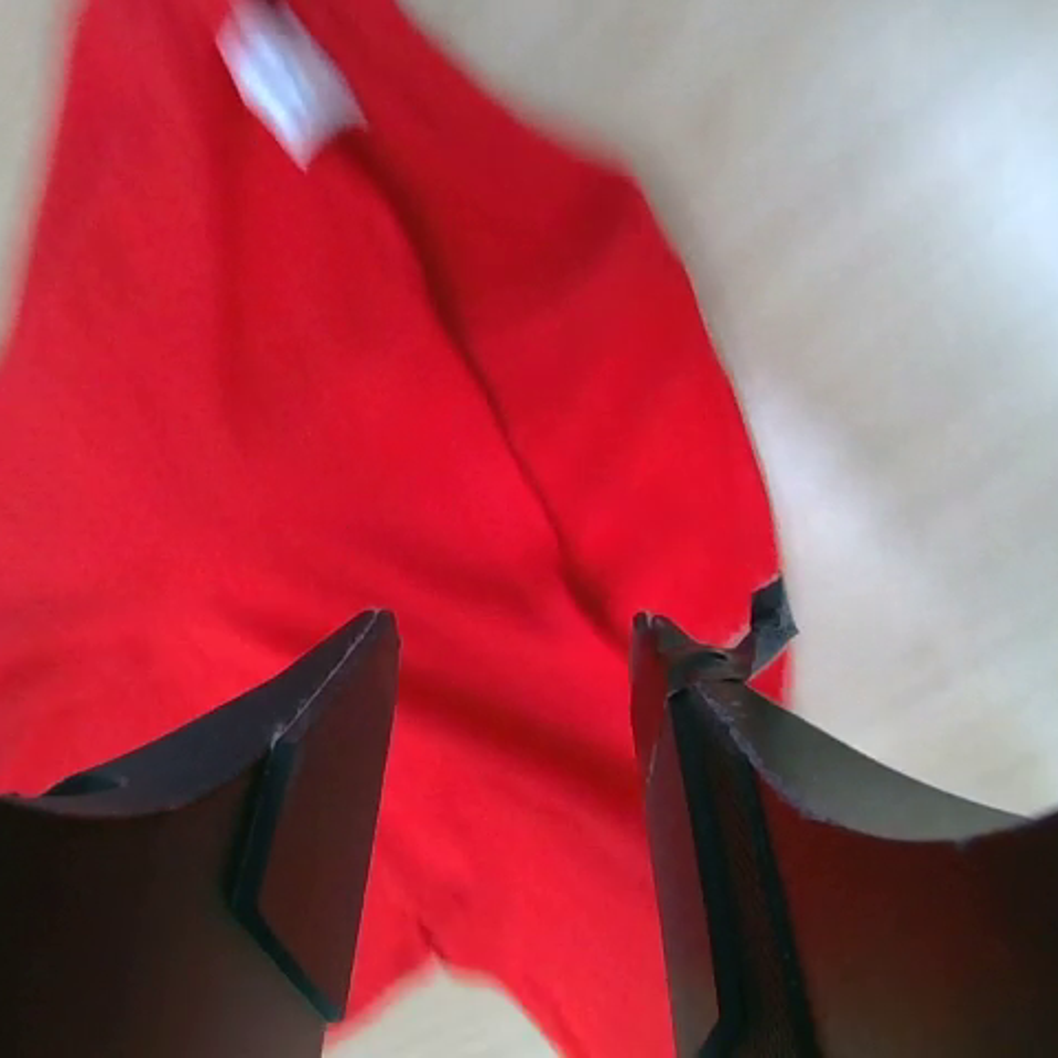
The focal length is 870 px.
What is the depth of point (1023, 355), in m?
0.223
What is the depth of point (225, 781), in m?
0.073
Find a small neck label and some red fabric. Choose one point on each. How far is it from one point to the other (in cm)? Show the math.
Small neck label: pixel (289, 82), depth ≈ 22.7 cm
Red fabric: pixel (406, 375), depth ≈ 25.9 cm
Difference in the image plane ≈ 7.7 cm
Depth difference = 25.9 - 22.7 = 3.2 cm
Total distance = √(difference in the image plane² + depth difference²) = √(7.7² + 3.2²) = 8.3 cm
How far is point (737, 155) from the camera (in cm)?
21.9
